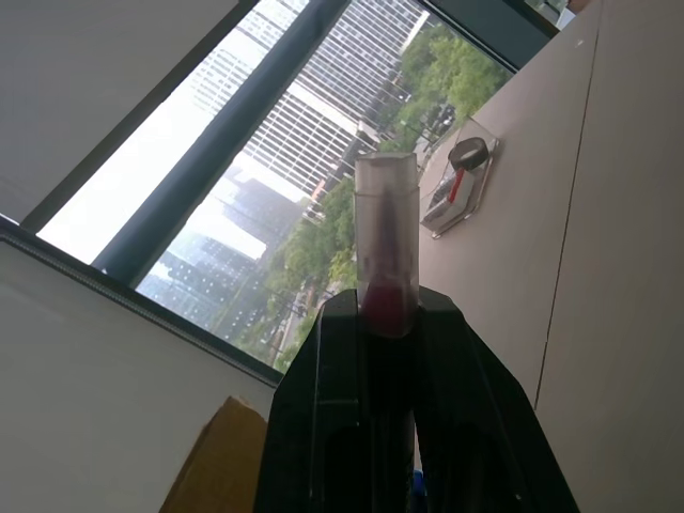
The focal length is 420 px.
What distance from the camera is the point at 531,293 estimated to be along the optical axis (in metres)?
0.31

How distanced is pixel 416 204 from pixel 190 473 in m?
0.32

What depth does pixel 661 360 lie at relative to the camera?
190 mm

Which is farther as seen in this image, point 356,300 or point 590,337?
point 590,337

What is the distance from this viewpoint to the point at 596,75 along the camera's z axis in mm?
413

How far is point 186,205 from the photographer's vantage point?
2.772 feet

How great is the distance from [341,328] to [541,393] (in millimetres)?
219

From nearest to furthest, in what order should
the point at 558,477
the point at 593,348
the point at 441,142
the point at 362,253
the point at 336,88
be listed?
the point at 558,477
the point at 362,253
the point at 593,348
the point at 441,142
the point at 336,88

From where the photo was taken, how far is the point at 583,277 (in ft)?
0.89

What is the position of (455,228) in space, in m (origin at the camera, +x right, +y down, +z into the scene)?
(0.142, -0.041, 0.532)

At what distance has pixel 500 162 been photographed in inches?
20.58

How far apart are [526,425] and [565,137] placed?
40.8 centimetres

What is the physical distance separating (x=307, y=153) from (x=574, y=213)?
152.4 cm

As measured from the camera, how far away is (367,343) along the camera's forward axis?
0.247 feet

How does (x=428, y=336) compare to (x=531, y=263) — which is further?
(x=531, y=263)

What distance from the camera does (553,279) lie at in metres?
0.30

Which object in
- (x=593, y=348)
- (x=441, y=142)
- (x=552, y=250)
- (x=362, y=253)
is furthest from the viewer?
(x=441, y=142)

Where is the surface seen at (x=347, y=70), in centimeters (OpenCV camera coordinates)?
(1.9, -61.3, 135.2)

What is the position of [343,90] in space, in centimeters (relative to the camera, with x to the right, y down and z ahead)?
(0.5, -58.8, 145.4)

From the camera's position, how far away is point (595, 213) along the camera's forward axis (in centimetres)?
29.4

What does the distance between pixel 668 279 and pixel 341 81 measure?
1.37m

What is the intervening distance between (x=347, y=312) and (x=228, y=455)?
0.31 metres

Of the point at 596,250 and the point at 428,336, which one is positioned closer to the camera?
the point at 428,336
